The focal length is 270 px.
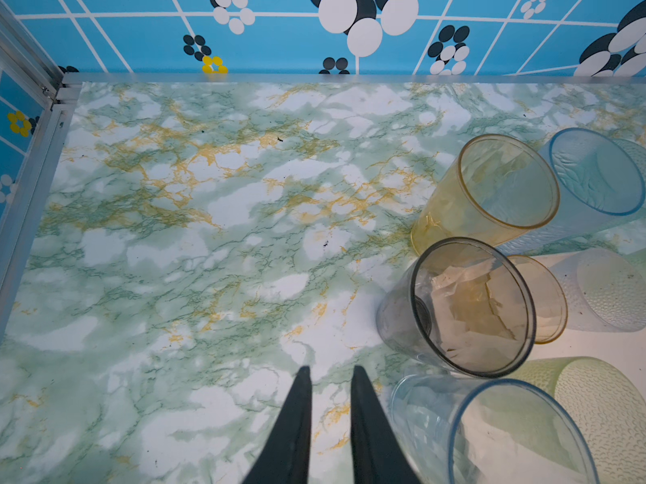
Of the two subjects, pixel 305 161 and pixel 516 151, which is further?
pixel 305 161

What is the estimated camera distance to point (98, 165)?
339 mm

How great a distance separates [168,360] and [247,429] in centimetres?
9.9

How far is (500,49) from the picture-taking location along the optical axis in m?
0.442

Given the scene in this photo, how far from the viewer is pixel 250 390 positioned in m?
0.276

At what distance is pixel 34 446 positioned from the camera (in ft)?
0.824

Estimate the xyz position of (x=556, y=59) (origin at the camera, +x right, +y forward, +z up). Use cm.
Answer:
(43.2, 46.8, 31.6)

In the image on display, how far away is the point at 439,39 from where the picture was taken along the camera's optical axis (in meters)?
0.417

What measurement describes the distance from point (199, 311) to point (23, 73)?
0.404 m

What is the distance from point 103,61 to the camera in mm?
396

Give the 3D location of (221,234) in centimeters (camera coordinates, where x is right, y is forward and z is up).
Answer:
(-11.9, 32.4, 1.0)

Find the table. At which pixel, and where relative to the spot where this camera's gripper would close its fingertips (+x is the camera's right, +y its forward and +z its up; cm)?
(177,251), offset (-16.7, 21.6, 3.6)

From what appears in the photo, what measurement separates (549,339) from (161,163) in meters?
0.450

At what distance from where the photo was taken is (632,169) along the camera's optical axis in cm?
22.6

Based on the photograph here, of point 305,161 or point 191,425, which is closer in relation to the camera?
point 191,425

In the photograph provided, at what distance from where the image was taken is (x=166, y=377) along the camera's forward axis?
0.274 meters

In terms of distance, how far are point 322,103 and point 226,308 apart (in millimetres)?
300

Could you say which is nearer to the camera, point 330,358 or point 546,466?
point 546,466
